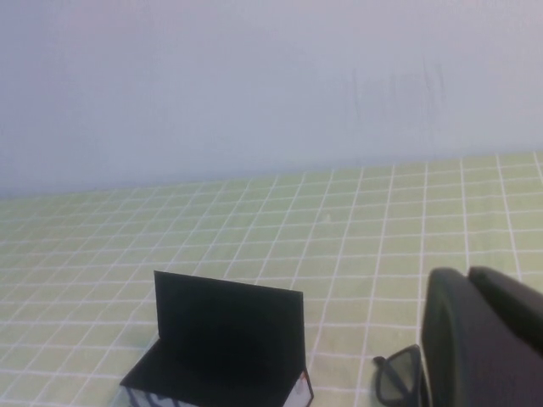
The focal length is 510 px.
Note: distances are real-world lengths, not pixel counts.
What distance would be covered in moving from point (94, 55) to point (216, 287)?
0.581 meters

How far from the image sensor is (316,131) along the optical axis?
83.7cm

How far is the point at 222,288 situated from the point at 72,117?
2.112ft

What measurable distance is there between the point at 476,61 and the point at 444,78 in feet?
0.151

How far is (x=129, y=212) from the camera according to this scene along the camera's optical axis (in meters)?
0.947

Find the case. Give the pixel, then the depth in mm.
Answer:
(225,340), 477 mm

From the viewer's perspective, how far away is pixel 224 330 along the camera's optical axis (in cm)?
47.6

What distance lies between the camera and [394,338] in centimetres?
51.1

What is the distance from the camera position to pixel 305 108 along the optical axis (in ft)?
2.680

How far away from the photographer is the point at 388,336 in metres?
0.516

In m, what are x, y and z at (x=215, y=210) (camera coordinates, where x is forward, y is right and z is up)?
(0.864, -0.092, 0.006)

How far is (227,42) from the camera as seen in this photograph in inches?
31.06

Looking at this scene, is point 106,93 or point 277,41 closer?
point 277,41

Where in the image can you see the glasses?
(398, 376)

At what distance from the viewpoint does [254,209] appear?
83.2 cm

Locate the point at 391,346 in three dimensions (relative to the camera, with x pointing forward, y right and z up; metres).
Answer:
(0.503, 0.118, -0.128)

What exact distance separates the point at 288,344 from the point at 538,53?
0.530m

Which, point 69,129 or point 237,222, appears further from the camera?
point 69,129

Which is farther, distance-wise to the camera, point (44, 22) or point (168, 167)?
point (168, 167)
